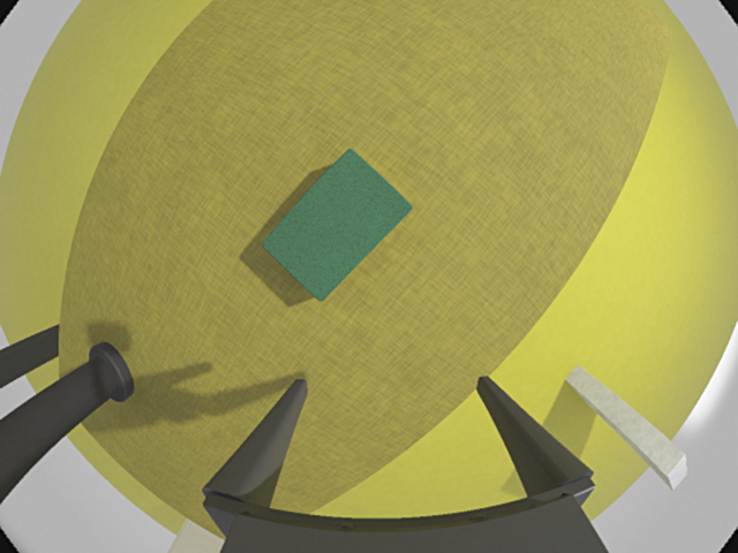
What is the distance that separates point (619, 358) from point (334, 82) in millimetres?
2120

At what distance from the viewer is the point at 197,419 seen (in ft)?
0.881

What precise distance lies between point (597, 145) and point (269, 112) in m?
0.335

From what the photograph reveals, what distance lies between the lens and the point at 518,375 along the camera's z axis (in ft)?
4.124

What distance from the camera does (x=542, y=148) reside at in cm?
20.7

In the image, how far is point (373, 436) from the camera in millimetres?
264

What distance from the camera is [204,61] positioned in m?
0.192

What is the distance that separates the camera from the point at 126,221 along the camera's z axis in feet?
0.735

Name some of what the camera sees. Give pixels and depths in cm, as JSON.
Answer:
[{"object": "sponge", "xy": [336, 225], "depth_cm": 19.7}]

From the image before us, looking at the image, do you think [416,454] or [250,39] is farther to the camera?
[416,454]

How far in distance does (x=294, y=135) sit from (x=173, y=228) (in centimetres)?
15.1

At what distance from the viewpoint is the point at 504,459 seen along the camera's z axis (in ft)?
4.529

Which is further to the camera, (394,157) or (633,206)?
(633,206)

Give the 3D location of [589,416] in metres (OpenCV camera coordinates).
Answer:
(1.550, 0.984, 1.333)

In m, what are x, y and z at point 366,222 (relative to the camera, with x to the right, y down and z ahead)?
(-0.002, -0.038, 0.196)

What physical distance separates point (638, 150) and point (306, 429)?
20.27 inches

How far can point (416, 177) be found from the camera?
216 mm
